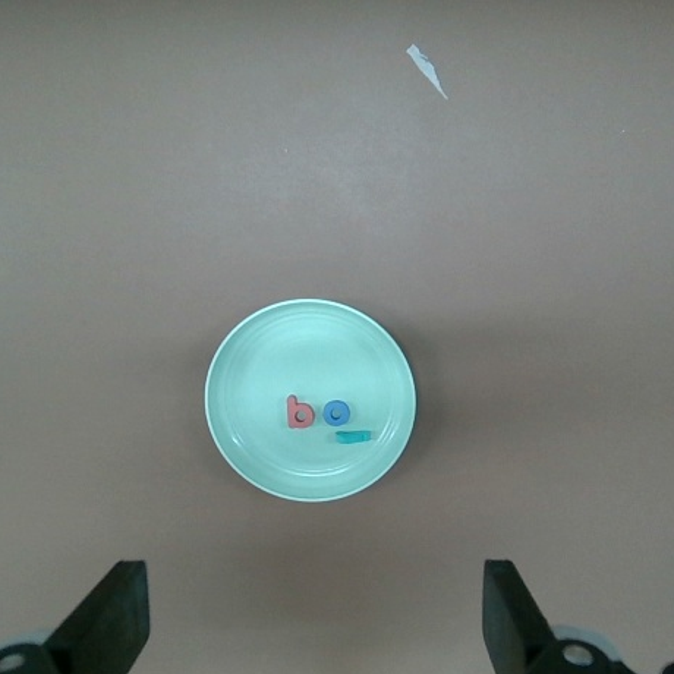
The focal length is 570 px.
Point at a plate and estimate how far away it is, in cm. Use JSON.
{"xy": [311, 399], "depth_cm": 55.4}
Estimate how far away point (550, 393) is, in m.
0.556
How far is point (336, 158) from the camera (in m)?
0.513
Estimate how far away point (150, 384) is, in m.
0.558
